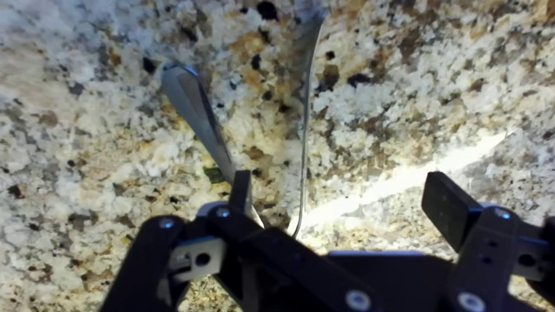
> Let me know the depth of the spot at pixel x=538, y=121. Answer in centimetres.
19.0 cm.
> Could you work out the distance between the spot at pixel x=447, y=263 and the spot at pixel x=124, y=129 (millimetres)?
178 mm.
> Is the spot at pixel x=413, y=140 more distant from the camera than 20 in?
Nope.
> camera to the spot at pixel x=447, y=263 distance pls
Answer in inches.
3.6 in.
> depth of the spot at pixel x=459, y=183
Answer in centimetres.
20.8 cm.
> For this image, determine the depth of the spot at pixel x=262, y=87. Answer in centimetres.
18.0 cm.
